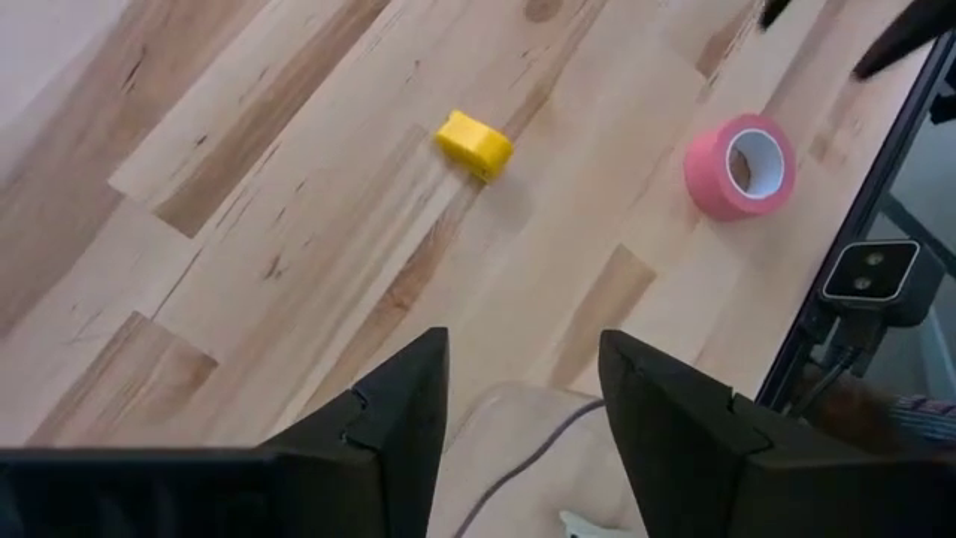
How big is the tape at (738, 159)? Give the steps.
True size: about 6.6 cm
Edges: (691, 196), (790, 147)
Size in pixels = sqrt((790 - 691)^2 + (196 - 147)^2) = 110 px
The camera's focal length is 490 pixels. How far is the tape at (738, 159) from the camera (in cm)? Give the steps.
Depth = focal length * true size / size in pixels = 490 * 6.6 / 110 = 29.4 cm
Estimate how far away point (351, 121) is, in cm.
25.0
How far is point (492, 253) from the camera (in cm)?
26.6
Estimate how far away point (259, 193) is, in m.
0.24
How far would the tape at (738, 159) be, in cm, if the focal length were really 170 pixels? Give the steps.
Depth = focal length * true size / size in pixels = 170 * 6.6 / 110 = 10.2 cm
